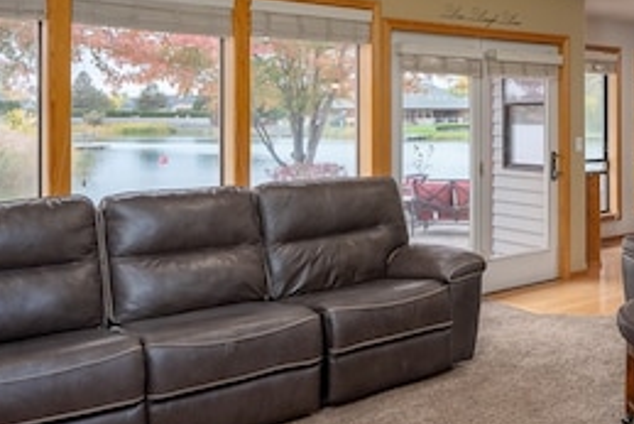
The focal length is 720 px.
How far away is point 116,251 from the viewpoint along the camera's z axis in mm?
3641

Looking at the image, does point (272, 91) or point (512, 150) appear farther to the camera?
point (512, 150)

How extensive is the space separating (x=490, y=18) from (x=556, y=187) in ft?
5.00

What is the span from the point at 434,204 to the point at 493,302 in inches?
33.1

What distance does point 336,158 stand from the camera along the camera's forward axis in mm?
4856

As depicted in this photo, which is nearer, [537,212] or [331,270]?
[331,270]

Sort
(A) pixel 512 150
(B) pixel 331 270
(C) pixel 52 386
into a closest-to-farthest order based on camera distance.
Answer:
(C) pixel 52 386 < (B) pixel 331 270 < (A) pixel 512 150

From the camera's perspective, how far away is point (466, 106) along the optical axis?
17.6 feet

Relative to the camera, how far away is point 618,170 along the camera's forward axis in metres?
7.54

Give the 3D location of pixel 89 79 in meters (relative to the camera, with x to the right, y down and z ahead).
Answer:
(-1.15, -0.72, 4.02)

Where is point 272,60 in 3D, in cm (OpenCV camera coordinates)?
(-25, -95, 452)

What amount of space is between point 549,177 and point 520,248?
63 centimetres

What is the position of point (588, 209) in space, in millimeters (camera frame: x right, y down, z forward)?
(2421, -19, 6149)

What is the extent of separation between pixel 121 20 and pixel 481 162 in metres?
2.80

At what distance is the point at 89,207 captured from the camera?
365 centimetres

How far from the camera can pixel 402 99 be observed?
5019 millimetres

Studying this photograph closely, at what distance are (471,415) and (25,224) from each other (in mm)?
2143

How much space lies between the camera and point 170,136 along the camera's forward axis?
4.29 meters

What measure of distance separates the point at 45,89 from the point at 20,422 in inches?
67.7

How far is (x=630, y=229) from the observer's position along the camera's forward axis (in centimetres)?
776

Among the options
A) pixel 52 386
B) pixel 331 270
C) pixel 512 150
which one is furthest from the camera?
pixel 512 150

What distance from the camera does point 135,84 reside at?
13.6 feet

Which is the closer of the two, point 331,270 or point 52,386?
point 52,386
